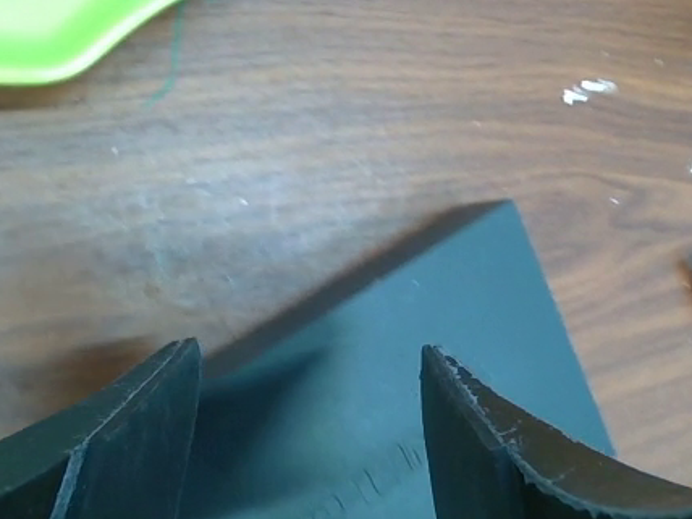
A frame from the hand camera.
the switch located at 366,427 distance from viewpoint = 0.18 m
pixel 36,28 camera depth = 0.15 m
pixel 41,447/pixel 88,175 farther from lens = pixel 88,175
lens-to-pixel 430,320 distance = 0.19 m
pixel 191,405 z-depth = 0.14 m
straight-line distance the switch located at 366,427 to pixel 88,175 = 0.10 m
farther target (pixel 469,419, pixel 537,25) = pixel 537,25
